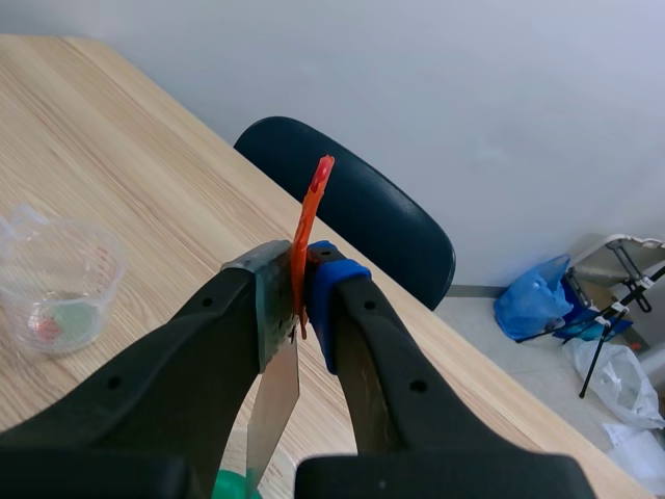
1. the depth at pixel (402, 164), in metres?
1.216 metres
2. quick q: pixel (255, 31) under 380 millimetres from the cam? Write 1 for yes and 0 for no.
0
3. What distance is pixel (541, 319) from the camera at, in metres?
1.800 metres
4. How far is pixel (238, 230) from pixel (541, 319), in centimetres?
165.8 centimetres
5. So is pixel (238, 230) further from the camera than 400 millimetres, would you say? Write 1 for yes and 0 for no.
1
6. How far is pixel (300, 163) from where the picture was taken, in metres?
0.690 metres
